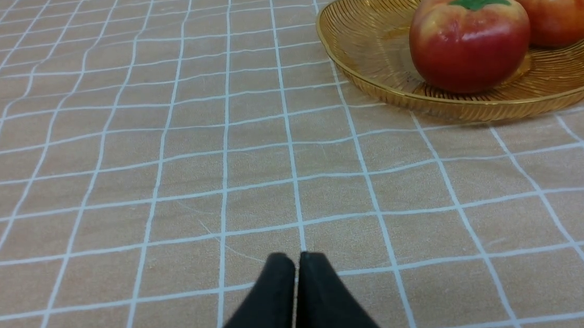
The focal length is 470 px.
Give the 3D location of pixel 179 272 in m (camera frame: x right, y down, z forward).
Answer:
(-0.065, 0.063, 0.271)

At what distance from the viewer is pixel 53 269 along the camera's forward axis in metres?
0.282

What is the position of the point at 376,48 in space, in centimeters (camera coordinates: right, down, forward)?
(7.7, -10.6, 43.8)

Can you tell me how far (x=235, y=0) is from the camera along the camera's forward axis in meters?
0.563

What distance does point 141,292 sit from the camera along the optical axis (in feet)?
0.865

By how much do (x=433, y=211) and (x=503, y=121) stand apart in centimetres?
10.8

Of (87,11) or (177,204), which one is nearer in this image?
(177,204)

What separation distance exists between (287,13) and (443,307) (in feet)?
1.236

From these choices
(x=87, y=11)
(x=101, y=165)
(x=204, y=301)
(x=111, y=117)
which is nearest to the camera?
(x=204, y=301)

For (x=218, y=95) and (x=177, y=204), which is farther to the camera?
(x=218, y=95)

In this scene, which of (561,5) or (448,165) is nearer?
(448,165)

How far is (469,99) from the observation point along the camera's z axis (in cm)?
36.2

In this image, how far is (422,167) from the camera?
0.315m

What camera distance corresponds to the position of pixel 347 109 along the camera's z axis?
37.3cm

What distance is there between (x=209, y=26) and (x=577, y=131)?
0.364 metres

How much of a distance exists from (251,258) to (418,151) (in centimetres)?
13.7

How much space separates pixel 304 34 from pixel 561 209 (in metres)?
0.292

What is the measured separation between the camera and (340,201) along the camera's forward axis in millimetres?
300

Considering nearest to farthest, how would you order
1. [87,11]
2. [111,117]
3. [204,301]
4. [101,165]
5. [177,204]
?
1. [204,301]
2. [177,204]
3. [101,165]
4. [111,117]
5. [87,11]

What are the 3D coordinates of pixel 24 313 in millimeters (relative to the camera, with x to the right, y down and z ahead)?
(-148, 83, 261)

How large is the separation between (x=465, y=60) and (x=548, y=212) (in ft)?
0.378

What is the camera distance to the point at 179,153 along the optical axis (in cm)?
35.4

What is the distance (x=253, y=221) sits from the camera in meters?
0.294
